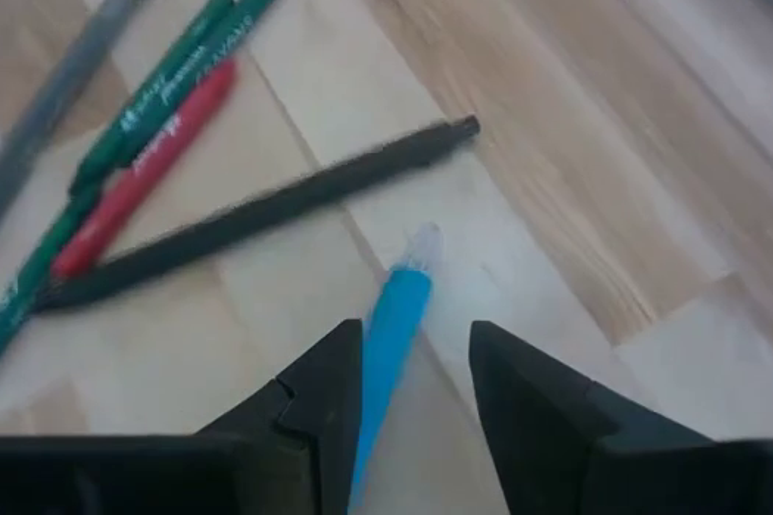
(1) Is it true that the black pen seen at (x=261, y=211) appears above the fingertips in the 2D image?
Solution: Yes
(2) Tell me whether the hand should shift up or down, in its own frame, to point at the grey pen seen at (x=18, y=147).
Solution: up
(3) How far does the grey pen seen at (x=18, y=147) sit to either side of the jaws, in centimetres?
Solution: left: 13.0
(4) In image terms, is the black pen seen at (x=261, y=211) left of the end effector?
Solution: Yes
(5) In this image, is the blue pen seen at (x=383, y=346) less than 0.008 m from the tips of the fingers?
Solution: No
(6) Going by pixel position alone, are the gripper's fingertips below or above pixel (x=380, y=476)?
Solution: Above
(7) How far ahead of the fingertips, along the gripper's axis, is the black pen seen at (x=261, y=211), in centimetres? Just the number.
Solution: 4.4
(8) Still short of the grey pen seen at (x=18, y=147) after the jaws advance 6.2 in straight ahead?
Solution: No
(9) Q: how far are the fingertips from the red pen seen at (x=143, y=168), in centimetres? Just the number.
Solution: 10.4
